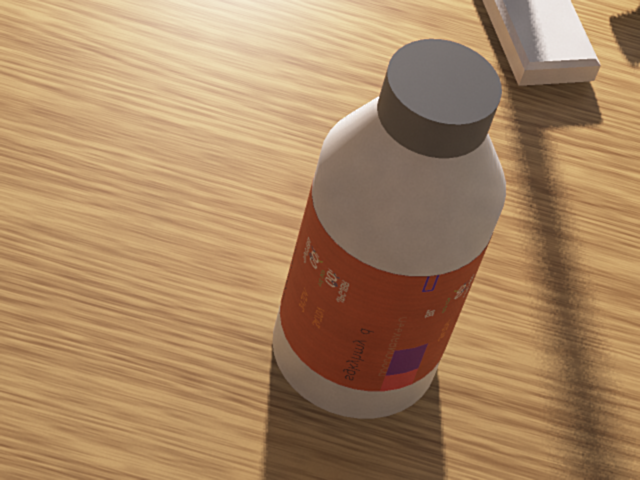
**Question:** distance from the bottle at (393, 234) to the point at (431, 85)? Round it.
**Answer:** Estimated: 4 centimetres.

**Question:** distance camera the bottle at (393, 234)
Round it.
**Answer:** Somewhere near 43 centimetres.

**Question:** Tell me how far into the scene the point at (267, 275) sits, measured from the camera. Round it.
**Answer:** Depth: 53 centimetres.

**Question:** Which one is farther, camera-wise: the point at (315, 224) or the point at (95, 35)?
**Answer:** It's the point at (95, 35).

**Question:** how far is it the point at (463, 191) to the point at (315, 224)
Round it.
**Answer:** Around 4 centimetres, point to point.

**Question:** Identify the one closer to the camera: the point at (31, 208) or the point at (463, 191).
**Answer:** The point at (463, 191) sits closer.

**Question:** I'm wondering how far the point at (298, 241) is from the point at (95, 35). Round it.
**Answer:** Roughly 15 centimetres in a straight line.

